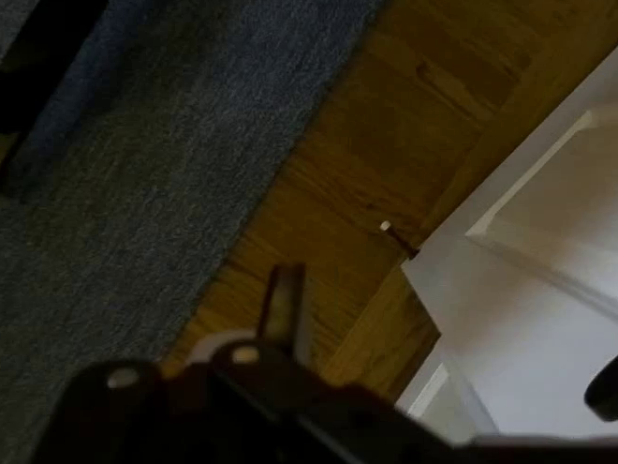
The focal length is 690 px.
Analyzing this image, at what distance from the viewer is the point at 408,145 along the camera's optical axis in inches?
46.92

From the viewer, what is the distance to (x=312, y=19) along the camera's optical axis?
1170 mm

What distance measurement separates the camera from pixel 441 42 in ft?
3.859

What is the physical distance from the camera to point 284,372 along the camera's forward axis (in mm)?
112

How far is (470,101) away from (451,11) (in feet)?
0.515

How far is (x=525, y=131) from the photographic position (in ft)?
3.892

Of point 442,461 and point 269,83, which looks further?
point 269,83

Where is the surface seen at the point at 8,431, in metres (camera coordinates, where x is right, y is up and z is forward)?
(-0.520, -0.349, 1.249)

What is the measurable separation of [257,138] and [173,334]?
1.221 feet

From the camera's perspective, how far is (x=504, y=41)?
117.5cm

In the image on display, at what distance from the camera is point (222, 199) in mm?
1200

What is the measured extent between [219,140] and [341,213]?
243 millimetres

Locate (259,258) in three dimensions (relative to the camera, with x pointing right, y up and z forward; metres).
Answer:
(-0.084, -0.046, 1.211)

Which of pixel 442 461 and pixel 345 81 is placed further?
pixel 345 81

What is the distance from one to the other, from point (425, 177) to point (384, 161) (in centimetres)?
7.8

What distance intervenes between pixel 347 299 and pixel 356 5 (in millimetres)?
508

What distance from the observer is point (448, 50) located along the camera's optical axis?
46.35 inches

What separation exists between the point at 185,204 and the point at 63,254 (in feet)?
0.736

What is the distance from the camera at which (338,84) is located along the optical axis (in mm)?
1182

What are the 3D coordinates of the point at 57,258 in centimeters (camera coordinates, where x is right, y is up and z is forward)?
(-42.6, -4.5, 121.5)

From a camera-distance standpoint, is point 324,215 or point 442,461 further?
point 324,215
